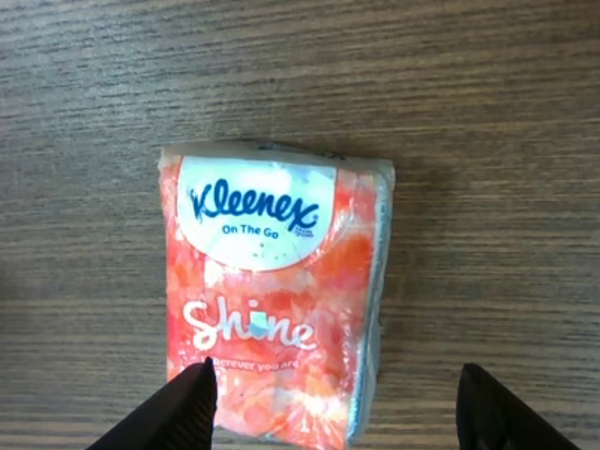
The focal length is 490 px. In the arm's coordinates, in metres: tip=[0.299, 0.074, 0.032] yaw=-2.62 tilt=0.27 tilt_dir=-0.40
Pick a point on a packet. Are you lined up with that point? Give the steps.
Packet: pixel (275, 210)
Spot straight below the gripper: (348, 341)
Offset right in the image ~ -0.017 m
Offset up in the image ~ 0.031 m
Image right, in the arm's axes = (cos(yaw), sin(yaw)) = (cos(-2.62), sin(-2.62)) = (-0.867, -0.498)
Image up, in the arm's axes = (-sin(yaw), cos(yaw)) = (0.498, -0.867)
Move = offset right * image right + offset up * image up = -0.017 * (-0.867, -0.498) + 0.031 * (0.498, -0.867) = (0.030, -0.018) m
Target = tip + move = (0.299, 0.074) + (0.030, -0.018) = (0.329, 0.056) m
Length of the move = sqrt(0.030**2 + (-0.018)**2) = 0.035 m
Lined up (within 0.02 m)? 0.035 >= 0.02, so no
